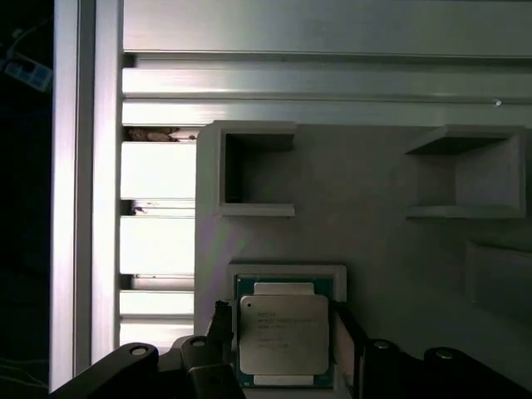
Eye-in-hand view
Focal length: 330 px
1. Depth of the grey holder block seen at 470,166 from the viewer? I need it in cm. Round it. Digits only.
16
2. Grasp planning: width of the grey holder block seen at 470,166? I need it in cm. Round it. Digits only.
5
